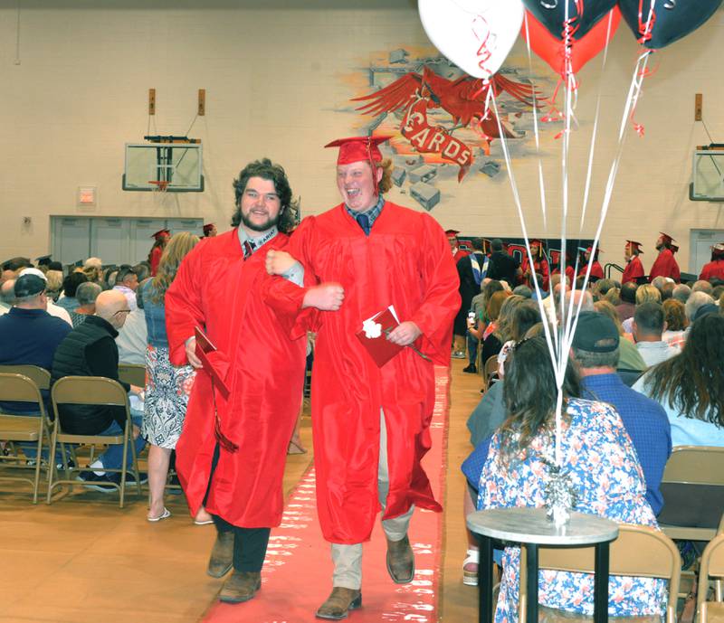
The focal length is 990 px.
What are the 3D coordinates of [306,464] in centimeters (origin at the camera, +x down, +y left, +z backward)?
(103, 37, -662)

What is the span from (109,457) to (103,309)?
2.89 feet

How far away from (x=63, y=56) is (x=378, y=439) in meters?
16.0

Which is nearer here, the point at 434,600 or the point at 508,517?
the point at 508,517

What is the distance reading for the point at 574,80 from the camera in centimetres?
324

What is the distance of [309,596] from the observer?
401cm

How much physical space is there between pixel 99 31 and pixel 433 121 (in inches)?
247

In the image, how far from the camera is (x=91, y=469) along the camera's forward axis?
223 inches

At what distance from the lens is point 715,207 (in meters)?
16.9

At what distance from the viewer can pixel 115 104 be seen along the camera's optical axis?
703 inches

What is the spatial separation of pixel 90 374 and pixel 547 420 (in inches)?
138

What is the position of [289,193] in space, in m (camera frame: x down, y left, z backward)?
(-0.50, 0.31, -4.17)

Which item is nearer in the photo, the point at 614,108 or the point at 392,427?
the point at 392,427

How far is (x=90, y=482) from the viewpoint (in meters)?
5.54

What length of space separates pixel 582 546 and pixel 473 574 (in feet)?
6.35

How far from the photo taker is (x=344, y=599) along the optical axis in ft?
12.3

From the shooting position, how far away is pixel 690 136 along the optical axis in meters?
17.0

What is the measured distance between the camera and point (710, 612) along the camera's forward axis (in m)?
2.78

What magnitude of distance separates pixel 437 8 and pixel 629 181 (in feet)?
46.5

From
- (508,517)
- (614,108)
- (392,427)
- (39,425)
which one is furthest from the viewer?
(614,108)

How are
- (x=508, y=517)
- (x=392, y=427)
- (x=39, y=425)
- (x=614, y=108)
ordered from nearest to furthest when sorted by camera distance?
(x=508, y=517)
(x=392, y=427)
(x=39, y=425)
(x=614, y=108)

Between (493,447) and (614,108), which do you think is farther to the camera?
(614,108)

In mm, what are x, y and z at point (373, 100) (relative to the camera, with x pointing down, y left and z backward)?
(-3763, -202, -17594)
